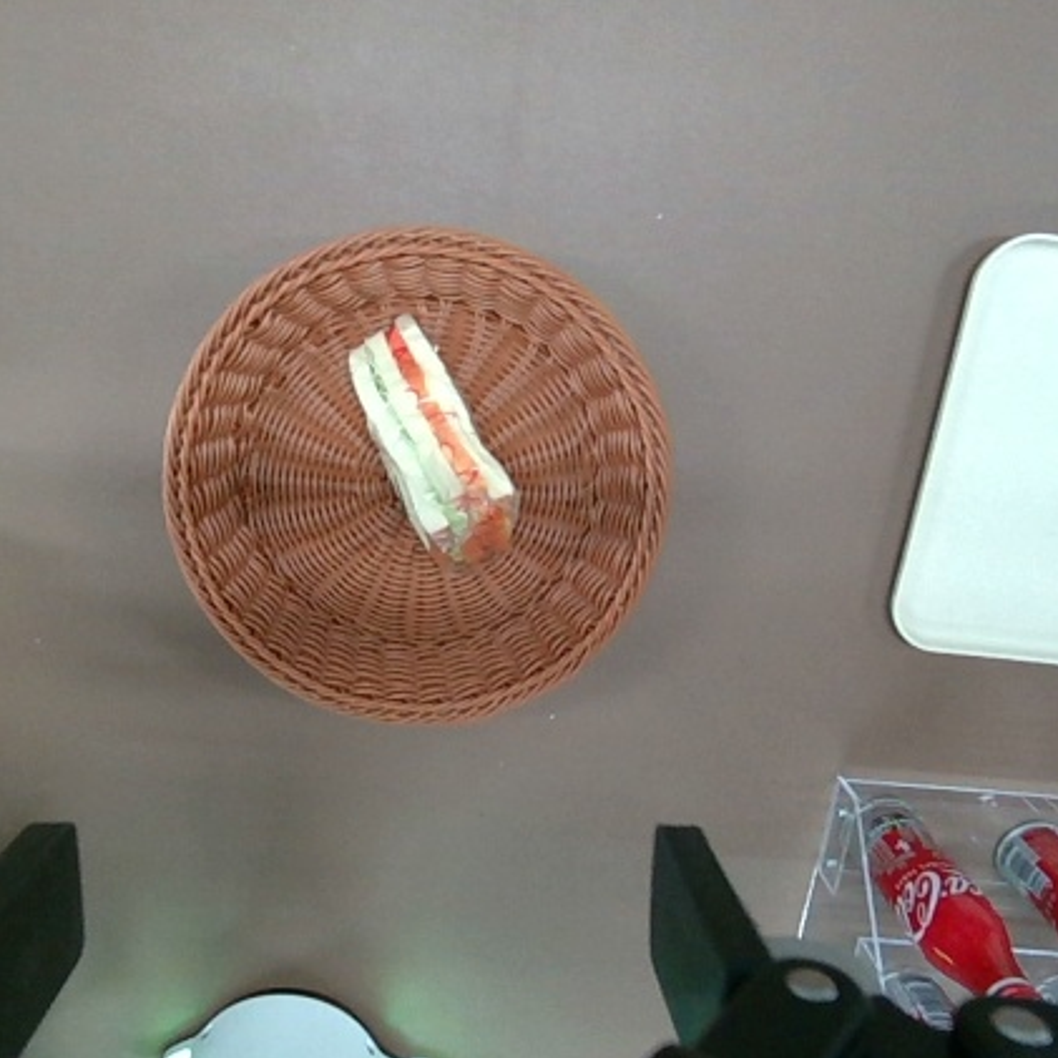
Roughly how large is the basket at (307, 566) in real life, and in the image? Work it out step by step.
Actual size ≈ 29.1 cm
Opposite edges: (164, 476), (669, 476)
Size in pixels = 669 - 164 = 505 px
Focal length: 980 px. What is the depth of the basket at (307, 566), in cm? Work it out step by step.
Distance = focal length * actual size / size in pixels = 980 * 29.1 / 505 = 56.5 cm
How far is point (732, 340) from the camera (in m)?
0.595
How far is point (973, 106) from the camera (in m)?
0.556
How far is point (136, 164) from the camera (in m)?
0.570
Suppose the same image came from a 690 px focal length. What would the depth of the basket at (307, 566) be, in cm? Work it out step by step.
Distance = focal length * actual size / size in pixels = 690 * 29.1 / 505 = 39.8 cm
